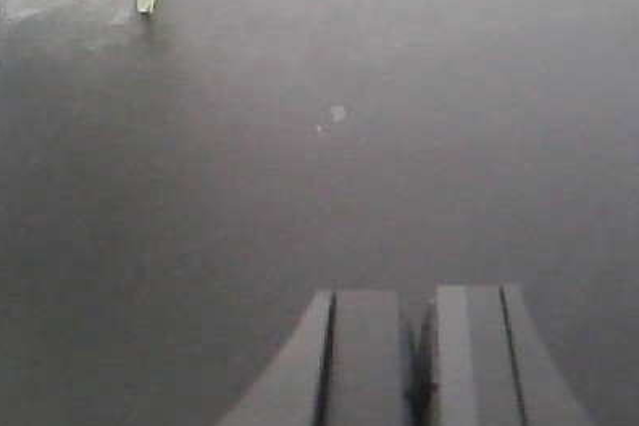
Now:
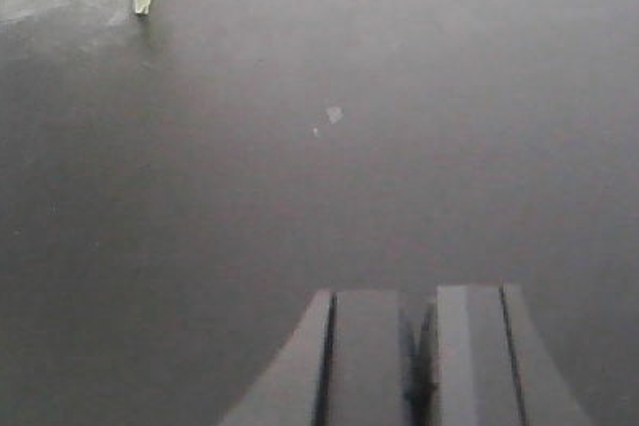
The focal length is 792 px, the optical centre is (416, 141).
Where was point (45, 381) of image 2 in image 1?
[50, 378]
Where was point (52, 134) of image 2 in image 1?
[56, 133]
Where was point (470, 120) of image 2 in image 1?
[473, 119]
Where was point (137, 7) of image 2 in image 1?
[141, 6]
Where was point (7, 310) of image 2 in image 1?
[12, 307]
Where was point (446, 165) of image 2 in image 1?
[449, 164]
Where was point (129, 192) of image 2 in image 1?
[134, 191]
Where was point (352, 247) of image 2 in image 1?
[355, 245]
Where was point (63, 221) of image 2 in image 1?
[68, 219]
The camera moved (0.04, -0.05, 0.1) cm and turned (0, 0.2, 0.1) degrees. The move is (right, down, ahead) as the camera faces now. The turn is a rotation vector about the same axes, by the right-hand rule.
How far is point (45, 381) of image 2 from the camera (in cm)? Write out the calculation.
Match in image 1: (50, 378)
Lens distortion: small
Without the rotation = (50, 378) rotated by (0, -0.2, -0.1) degrees = (47, 379)
Shift in x = 47 - 45 = 2 px, too small to triangulate
Estimated depth: about 27.8 cm
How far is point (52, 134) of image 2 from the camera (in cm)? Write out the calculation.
Match in image 1: (56, 133)
Lens distortion: small
Without the rotation = (56, 133) rotated by (0, -0.2, -0.1) degrees = (53, 134)
Shift in x = 53 - 52 = 1 px, too small to triangulate
Estimated depth: about 39.9 cm
